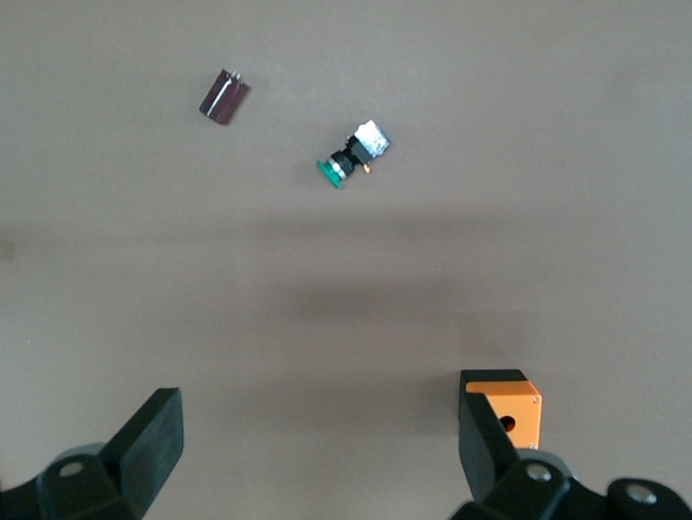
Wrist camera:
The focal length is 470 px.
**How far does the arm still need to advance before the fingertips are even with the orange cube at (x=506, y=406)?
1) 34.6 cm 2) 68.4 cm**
1)

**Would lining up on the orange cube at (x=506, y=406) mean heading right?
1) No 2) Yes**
2)

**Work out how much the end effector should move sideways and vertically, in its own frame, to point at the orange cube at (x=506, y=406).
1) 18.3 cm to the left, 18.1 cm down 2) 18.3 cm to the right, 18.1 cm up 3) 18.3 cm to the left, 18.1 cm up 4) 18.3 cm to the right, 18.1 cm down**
4)

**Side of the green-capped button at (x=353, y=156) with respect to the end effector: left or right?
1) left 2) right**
2)

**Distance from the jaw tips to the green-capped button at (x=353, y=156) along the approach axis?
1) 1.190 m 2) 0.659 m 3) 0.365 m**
3)

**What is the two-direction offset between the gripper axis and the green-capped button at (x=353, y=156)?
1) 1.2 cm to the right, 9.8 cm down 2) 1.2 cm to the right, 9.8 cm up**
2)

